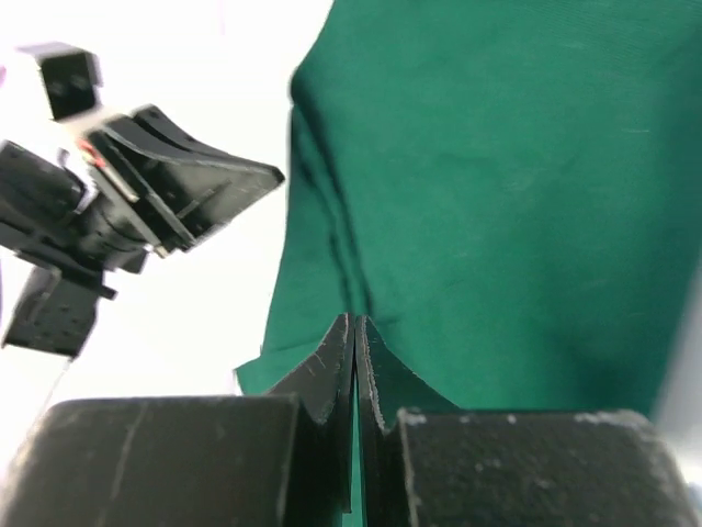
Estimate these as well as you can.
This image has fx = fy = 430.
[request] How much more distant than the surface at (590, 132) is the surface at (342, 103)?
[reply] 14.8 centimeters
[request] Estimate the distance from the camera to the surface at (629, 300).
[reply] 12.5 centimeters
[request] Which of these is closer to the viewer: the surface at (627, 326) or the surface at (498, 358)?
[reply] The surface at (627, 326)
